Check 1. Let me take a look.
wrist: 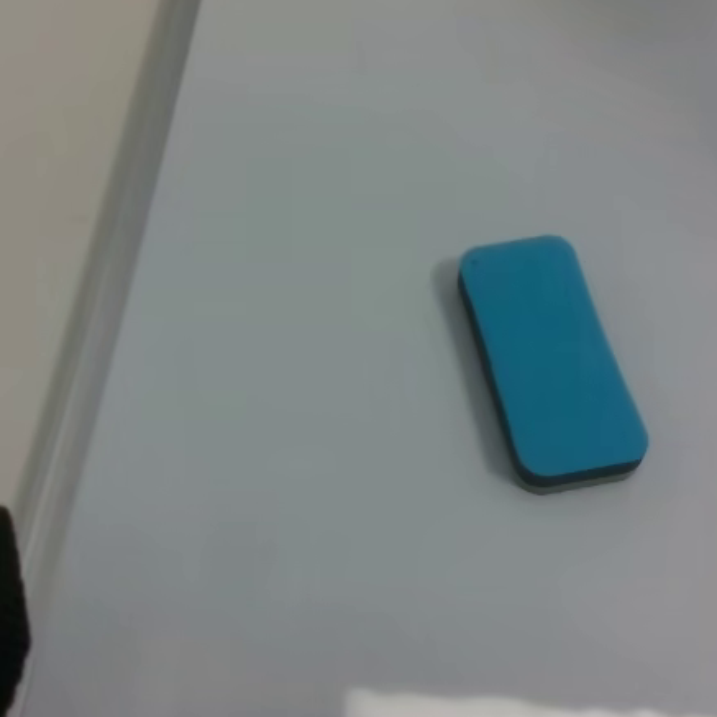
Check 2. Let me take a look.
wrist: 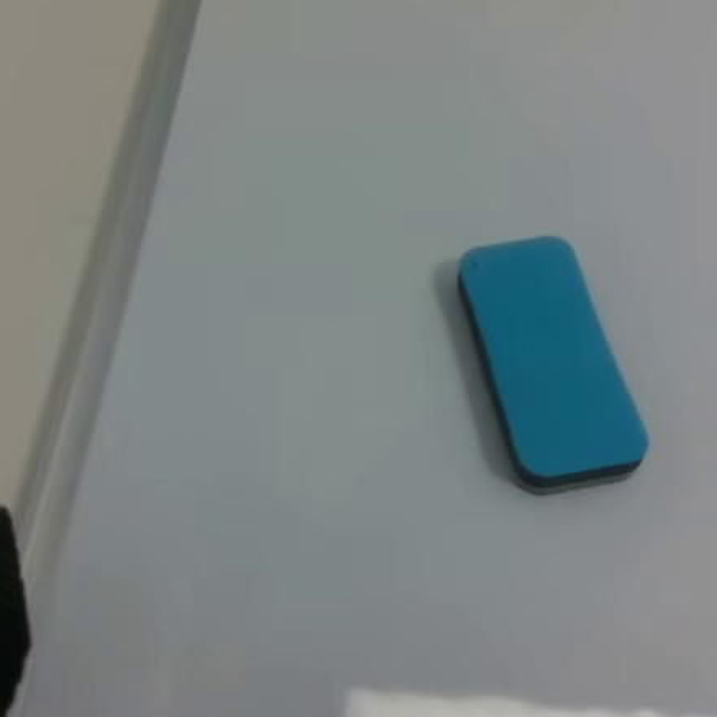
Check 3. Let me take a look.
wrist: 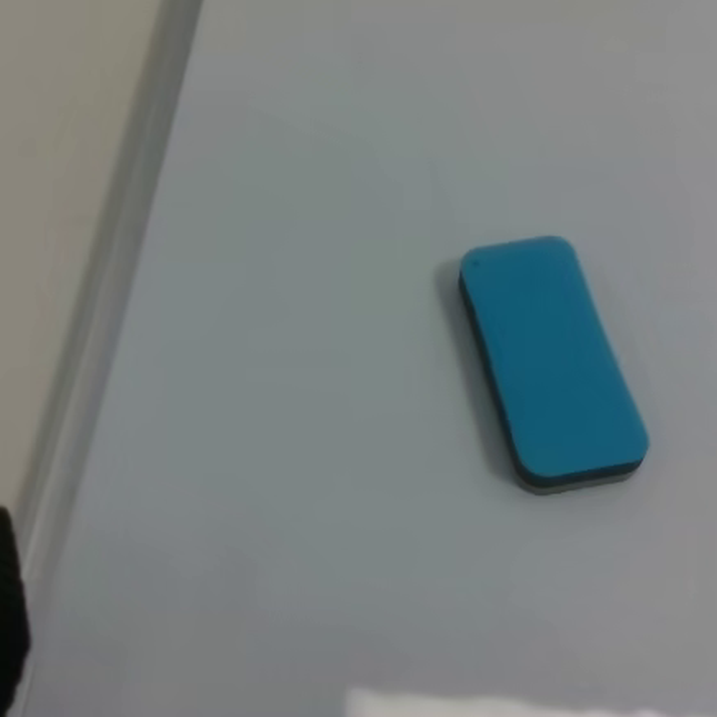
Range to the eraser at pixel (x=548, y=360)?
15.6 in
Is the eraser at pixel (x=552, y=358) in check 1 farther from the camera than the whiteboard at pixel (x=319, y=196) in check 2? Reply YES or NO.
NO
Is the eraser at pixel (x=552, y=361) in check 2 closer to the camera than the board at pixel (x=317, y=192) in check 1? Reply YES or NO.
YES
